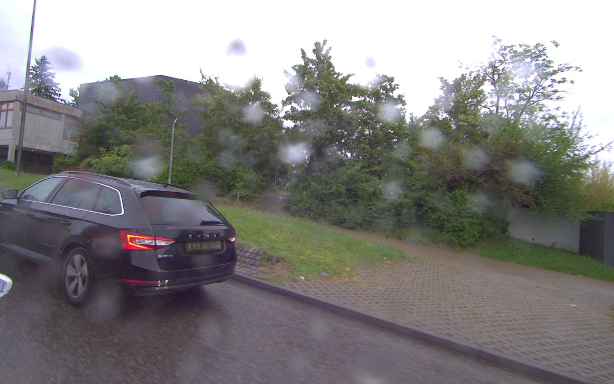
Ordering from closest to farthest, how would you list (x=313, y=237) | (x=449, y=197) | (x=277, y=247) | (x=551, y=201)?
(x=277, y=247) → (x=313, y=237) → (x=449, y=197) → (x=551, y=201)

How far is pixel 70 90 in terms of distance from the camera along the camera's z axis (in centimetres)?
5653

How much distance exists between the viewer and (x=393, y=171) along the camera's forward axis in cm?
1786

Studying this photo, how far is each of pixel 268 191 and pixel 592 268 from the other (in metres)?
18.0

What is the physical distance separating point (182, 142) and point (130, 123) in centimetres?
449

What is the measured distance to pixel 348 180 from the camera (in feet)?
59.4

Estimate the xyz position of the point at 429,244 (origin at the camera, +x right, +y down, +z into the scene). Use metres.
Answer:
(5.61, 1.93, 14.60)

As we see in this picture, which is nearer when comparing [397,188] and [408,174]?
[397,188]

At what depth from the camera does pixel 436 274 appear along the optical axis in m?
7.77

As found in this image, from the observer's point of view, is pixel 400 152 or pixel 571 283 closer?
pixel 571 283

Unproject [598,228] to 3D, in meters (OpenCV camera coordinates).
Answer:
(14.10, 1.33, 15.35)

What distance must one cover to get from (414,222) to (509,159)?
5130mm

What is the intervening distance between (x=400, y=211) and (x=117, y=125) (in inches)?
930

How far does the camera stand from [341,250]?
833cm

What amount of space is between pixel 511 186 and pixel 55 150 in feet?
130

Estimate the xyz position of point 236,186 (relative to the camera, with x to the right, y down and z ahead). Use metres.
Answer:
(-4.74, -0.90, 20.95)

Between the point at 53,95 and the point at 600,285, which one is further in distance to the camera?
the point at 53,95

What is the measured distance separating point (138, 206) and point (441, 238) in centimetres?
1367

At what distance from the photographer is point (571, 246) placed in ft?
55.9

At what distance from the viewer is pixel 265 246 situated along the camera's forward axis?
6.62 metres

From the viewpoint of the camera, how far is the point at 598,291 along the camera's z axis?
30.0ft

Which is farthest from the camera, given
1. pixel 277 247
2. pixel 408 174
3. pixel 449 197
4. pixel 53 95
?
pixel 53 95

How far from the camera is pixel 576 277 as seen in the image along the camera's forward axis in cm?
1201
